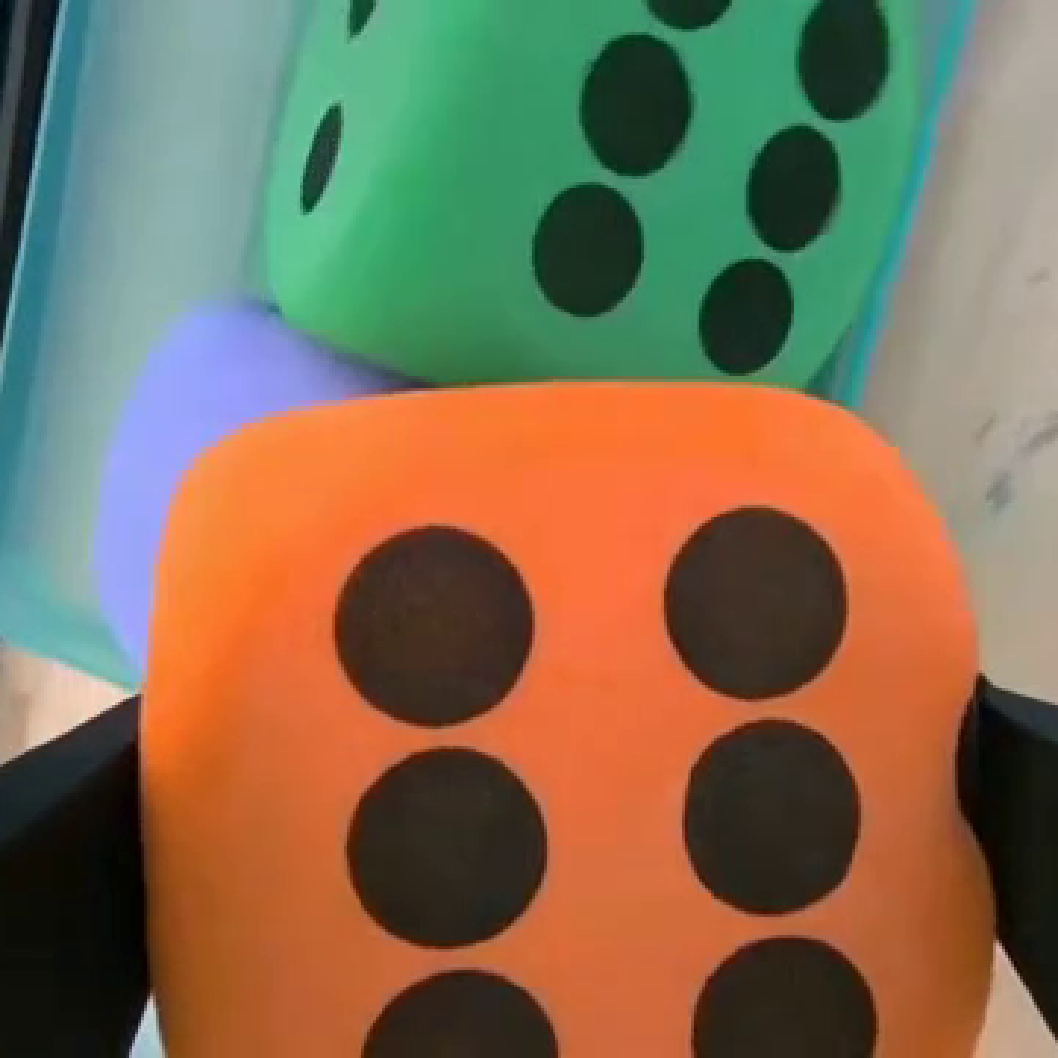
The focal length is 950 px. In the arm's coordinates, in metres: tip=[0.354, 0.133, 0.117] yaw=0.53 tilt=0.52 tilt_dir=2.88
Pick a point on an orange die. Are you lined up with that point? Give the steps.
Orange die: pixel (556, 695)
Spot straight below the gripper: (571, 705)
Error right in the image ≈ 0.006 m
Error up in the image ≈ 0.005 m
Image right, in the arm's axes = (cos(yaw), sin(yaw)) = (cos(0.53), sin(0.53)) = (0.863, 0.506)
Image up, in the arm's axes = (-sin(yaw), cos(yaw)) = (-0.506, 0.863)
Move = error right * image right + error up * image up = 0.006 * (0.863, 0.506) + 0.005 * (-0.506, 0.863) = (0.003, 0.007) m
Goal = tip + move = (0.354, 0.133) + (0.003, 0.007) = (0.357, 0.140) m
Length of the move = sqrt(0.003^2 + 0.007^2) = 0.008 m
Lined up (within 0.02 m)? 0.008 < 0.02, so yes
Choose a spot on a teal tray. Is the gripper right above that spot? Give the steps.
Teal tray: pixel (139, 239)
Spot straight below the gripper: (571, 705)
Error right in the image ≈ -0.168 m
Error up in the image ≈ 0.110 m
Image right, in the arm's axes = (cos(yaw), sin(yaw)) = (cos(0.53), sin(0.53)) = (0.863, 0.506)
Image up, in the arm's axes = (-sin(yaw), cos(yaw)) = (-0.506, 0.863)
Move = error right * image right + error up * image up = -0.168 * (0.863, 0.506) + 0.110 * (-0.506, 0.863) = (-0.201, 0.010) m
Goal = tip + move = (0.354, 0.133) + (-0.201, 0.010) = (0.153, 0.143) m
Length of the move = sqrt((-0.201)^2 + 0.010^2) = 0.201 m
Lined up (within 0.02 m)? 0.201 >= 0.02, so no
